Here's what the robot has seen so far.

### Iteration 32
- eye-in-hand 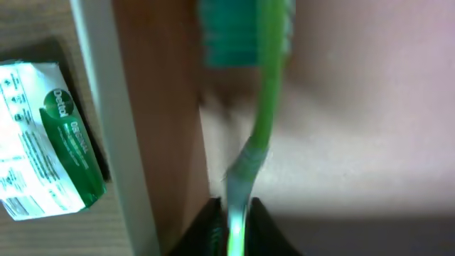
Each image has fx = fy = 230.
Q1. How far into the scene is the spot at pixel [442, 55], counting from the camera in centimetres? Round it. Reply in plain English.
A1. From where the picture was taken, the spot at pixel [442, 55] is about 12 centimetres away.

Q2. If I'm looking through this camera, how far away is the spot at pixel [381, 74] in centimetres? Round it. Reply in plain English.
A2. The distance between the lens and the spot at pixel [381, 74] is 13 centimetres.


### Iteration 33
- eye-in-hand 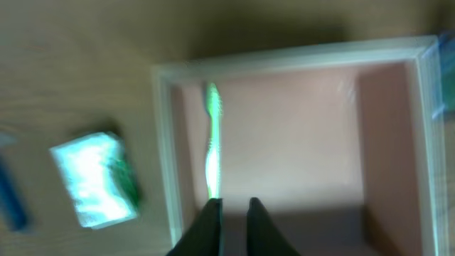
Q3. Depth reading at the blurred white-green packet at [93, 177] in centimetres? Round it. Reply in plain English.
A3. The scene depth at the blurred white-green packet at [93, 177] is 23 centimetres.

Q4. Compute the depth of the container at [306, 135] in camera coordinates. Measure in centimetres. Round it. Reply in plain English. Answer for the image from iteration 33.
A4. The depth of the container at [306, 135] is 25 centimetres.


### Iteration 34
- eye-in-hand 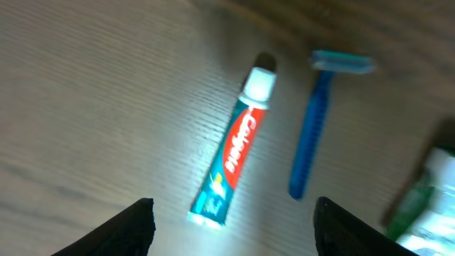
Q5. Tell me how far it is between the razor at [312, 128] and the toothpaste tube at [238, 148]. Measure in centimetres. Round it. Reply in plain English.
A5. Straight-line distance, the razor at [312, 128] to the toothpaste tube at [238, 148]: 6 centimetres.

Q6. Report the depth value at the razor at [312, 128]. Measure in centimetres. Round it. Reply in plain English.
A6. The razor at [312, 128] sits 17 centimetres from the camera.

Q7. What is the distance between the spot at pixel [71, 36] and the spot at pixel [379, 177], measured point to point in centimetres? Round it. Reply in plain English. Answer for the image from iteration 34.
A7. A straight line from the spot at pixel [71, 36] to the spot at pixel [379, 177] would be 26 centimetres long.

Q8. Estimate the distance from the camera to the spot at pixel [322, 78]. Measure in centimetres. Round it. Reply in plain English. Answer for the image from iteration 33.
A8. The spot at pixel [322, 78] lies at roughly 25 centimetres from the camera.

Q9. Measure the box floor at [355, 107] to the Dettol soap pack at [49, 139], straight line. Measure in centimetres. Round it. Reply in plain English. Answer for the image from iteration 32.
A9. Taking depth into account, the box floor at [355, 107] and the Dettol soap pack at [49, 139] are 17 centimetres apart.

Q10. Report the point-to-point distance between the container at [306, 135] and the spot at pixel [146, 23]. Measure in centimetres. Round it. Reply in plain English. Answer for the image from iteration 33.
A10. Between the container at [306, 135] and the spot at pixel [146, 23], the distance is 21 centimetres.

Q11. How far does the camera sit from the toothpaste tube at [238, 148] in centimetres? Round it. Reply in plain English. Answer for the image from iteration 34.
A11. The range from the camera to the toothpaste tube at [238, 148] is 17 centimetres.

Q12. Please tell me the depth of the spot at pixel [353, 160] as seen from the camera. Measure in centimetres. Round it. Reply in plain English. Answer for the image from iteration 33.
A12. The spot at pixel [353, 160] lies at roughly 25 centimetres from the camera.

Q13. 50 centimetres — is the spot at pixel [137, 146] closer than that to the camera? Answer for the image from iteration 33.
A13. yes

